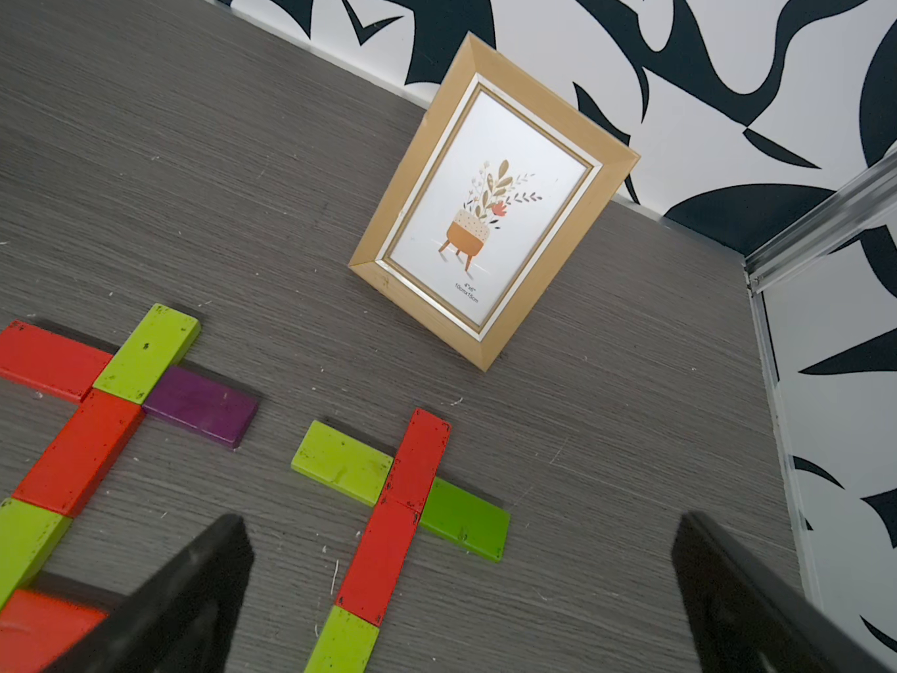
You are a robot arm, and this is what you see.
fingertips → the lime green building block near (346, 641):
211 millimeters
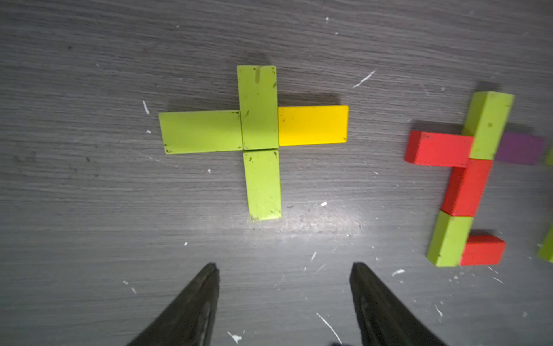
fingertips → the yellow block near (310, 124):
111 millimeters
